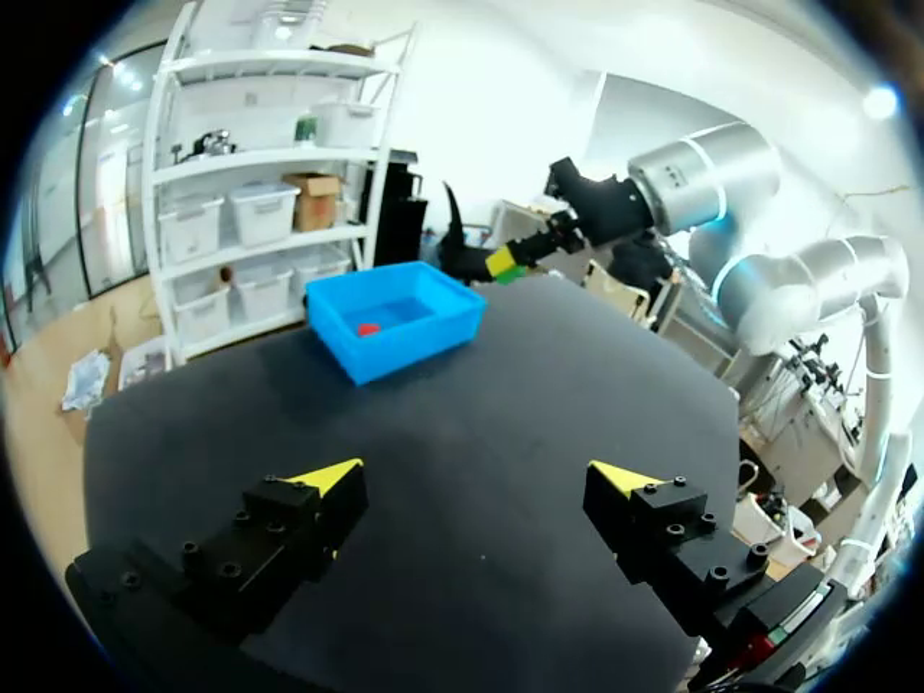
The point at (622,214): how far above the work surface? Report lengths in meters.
0.268 m.
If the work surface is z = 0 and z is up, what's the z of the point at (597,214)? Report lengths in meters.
0.257 m.
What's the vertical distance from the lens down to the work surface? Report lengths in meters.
0.269 m.
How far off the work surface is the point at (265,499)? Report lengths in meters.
0.191 m.
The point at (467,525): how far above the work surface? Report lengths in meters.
0.000 m.
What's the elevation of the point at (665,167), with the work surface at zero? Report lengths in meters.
0.335 m.
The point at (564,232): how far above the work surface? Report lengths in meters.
0.227 m.
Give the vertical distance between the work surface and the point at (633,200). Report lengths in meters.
0.287 m.
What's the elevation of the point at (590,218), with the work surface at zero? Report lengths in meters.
0.250 m.
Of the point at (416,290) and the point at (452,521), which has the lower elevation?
The point at (452,521).
